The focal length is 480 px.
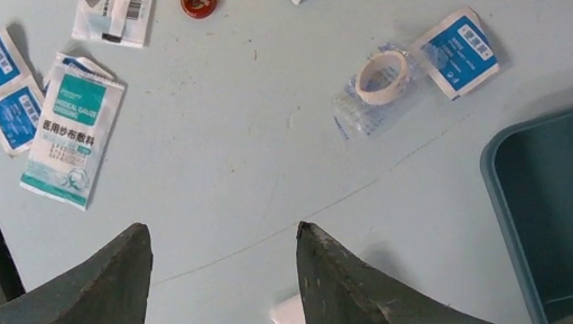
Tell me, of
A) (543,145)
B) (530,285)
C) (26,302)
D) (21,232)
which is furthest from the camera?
(21,232)

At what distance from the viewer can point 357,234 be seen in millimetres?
342

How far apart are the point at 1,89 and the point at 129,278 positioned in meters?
0.320

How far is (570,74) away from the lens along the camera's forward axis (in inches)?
13.21

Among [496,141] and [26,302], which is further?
[496,141]

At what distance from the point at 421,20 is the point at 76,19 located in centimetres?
25.1

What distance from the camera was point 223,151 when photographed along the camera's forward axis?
0.349 meters

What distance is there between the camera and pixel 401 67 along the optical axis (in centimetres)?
32.2

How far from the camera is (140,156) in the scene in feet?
1.158

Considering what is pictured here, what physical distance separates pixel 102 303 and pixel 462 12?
1.042 feet

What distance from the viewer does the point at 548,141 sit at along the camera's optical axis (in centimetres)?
33.3

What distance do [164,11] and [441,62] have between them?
198mm

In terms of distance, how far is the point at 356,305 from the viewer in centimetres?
8.6

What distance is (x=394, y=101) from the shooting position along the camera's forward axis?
33.7cm

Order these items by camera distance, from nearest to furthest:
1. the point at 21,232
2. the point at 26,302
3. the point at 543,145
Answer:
1. the point at 26,302
2. the point at 543,145
3. the point at 21,232

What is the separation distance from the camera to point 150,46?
1.162ft

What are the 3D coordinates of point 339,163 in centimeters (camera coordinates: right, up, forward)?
(3.5, -0.1, 34.3)

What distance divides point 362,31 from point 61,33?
0.227 meters

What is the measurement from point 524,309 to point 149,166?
275 millimetres

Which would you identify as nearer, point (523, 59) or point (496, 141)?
point (496, 141)

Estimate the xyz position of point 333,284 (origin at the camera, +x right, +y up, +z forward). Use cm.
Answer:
(0.9, -2.5, 10.0)

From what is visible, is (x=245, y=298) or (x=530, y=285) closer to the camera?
(x=530, y=285)

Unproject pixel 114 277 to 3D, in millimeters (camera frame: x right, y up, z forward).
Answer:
(-36, -24, 96)
